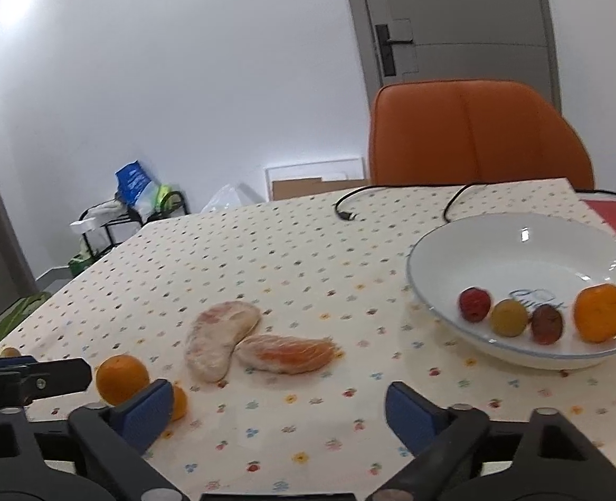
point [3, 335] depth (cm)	189
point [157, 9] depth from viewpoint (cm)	163
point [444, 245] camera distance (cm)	33
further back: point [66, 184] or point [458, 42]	point [66, 184]
